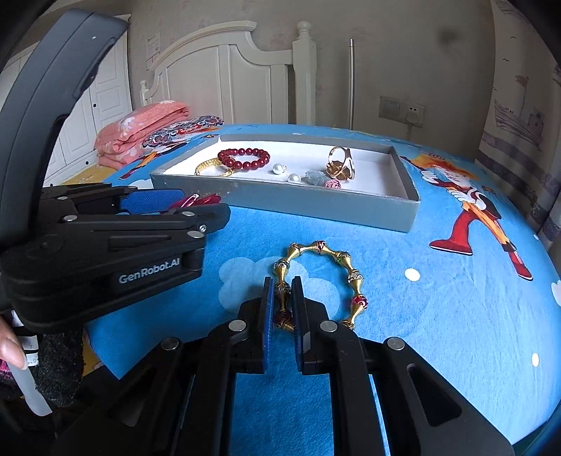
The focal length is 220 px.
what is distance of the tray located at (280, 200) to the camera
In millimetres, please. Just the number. 192
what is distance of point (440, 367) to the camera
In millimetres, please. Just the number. 79
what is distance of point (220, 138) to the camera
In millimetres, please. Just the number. 352
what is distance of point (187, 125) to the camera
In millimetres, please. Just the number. 738
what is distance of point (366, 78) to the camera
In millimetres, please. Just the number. 625
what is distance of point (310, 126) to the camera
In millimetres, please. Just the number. 503
